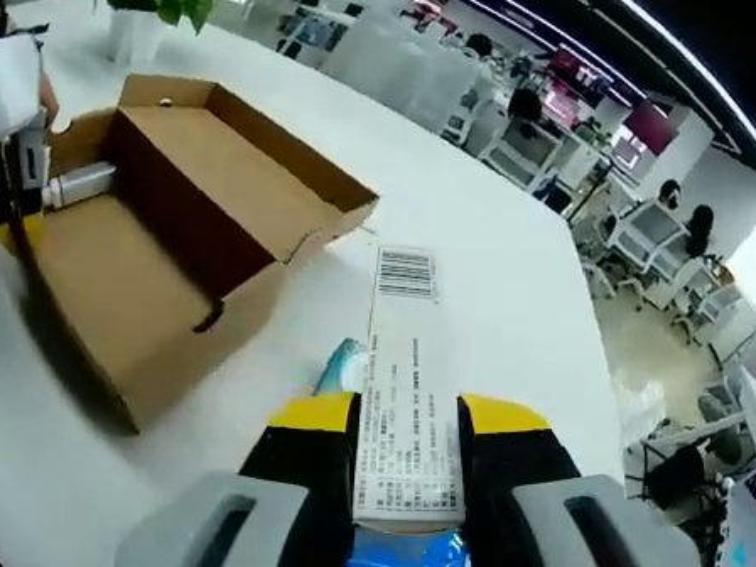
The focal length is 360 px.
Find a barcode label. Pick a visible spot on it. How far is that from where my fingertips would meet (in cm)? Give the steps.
Where the fingertips would meet: at (421, 381), depth ~ 12.8 cm
Barcode label: at (407, 270), depth ~ 14.0 cm
Ahead = object depth - fingertip depth = 14.0 - 12.8 = 1.2 cm
Right of the fingertips ~ -0.5 cm
Down from the fingertips ~ -4.2 cm
Total distance = sqrt(ahead**2 + right**2 + down**2) = sqrt(1.2**2 + (-0.5)**2 + (-4.2)**2) = 4.4 cm
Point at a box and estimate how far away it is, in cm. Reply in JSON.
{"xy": [162, 270], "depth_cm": 29.2}
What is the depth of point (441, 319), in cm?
12.2
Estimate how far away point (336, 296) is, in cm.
37.9
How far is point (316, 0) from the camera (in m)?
4.620
